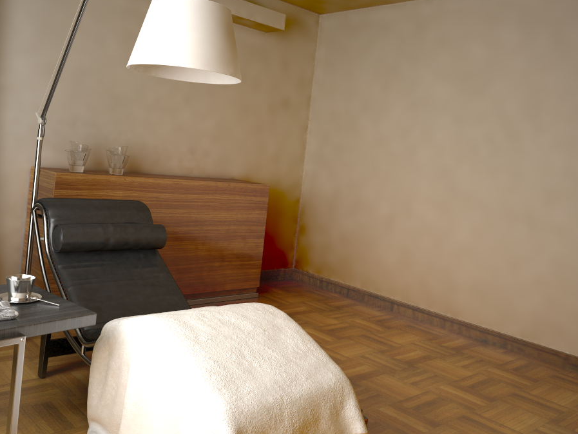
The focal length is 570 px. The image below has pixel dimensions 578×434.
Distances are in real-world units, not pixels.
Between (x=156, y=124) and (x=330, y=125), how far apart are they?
5.31 ft

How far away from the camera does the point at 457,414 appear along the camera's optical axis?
2.79m

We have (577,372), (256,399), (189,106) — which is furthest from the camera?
(189,106)

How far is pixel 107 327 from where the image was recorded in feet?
7.38

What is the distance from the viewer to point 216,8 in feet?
6.82

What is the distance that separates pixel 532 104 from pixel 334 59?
6.21 ft

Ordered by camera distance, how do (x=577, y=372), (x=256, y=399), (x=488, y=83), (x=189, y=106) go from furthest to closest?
(x=189, y=106) > (x=488, y=83) > (x=577, y=372) > (x=256, y=399)

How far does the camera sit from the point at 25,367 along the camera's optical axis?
2.78 m

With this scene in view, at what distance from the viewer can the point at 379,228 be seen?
467 cm

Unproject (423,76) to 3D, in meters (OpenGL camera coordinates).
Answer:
(1.04, 1.09, -4.36)

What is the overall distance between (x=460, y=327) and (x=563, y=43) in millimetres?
2057

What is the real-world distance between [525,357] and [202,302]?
223 cm

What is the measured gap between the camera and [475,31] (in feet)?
13.2

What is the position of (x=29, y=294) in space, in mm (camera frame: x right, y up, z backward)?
(-934, -276, -2072)

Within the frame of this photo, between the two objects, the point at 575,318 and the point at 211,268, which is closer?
the point at 575,318

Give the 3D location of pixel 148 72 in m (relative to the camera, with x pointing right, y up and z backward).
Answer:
(-0.59, 0.60, -2.34)

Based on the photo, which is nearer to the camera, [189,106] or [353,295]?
[189,106]

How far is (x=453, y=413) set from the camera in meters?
2.79

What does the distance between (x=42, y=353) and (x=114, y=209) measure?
2.52 feet

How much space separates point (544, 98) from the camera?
369cm

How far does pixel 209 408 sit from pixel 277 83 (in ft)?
11.9

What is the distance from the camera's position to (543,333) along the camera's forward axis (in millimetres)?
3732

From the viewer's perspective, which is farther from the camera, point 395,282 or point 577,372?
point 395,282
